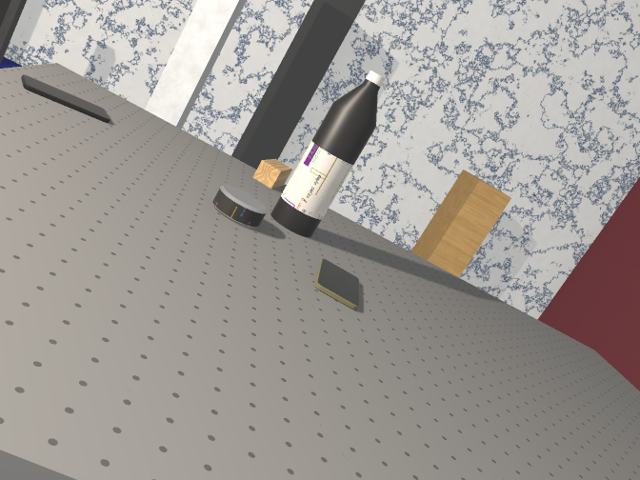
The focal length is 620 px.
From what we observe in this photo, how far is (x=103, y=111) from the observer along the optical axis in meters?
1.125

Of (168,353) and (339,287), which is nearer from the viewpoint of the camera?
(168,353)

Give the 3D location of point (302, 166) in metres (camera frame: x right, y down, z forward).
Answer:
(-0.031, -0.131, 1.096)

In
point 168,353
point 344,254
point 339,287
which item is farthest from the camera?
point 344,254

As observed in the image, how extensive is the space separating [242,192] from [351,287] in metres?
0.239

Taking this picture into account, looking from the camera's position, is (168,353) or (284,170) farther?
(284,170)

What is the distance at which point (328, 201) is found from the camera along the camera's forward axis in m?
1.107

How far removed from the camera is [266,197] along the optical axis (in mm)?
1243

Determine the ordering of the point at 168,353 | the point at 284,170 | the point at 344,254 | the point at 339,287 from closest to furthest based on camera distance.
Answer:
the point at 168,353
the point at 339,287
the point at 344,254
the point at 284,170

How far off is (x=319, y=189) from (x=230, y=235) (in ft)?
0.808

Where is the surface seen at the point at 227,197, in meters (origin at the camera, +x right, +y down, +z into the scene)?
(-0.145, -0.066, 0.957)

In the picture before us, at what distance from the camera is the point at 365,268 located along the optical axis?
3.779 ft

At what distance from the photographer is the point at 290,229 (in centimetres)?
110.4

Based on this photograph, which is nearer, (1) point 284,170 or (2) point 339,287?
(2) point 339,287

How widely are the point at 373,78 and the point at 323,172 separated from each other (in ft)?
0.603

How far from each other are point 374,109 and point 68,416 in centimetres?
81.2

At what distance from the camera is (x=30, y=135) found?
0.820 m

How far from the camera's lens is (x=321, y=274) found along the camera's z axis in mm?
929

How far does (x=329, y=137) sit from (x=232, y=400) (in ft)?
2.137

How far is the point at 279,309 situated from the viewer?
0.737m

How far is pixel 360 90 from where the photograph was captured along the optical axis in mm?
1069

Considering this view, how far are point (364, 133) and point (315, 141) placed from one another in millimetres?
86

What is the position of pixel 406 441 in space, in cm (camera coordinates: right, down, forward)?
(8.4, 19.6, 60.3)
